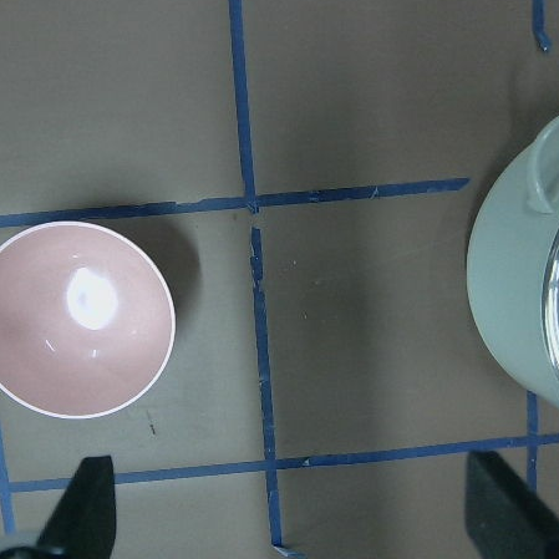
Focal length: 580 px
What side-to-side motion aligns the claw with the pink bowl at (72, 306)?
15.2 cm to the left.
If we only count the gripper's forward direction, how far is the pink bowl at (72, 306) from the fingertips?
31.8 cm.
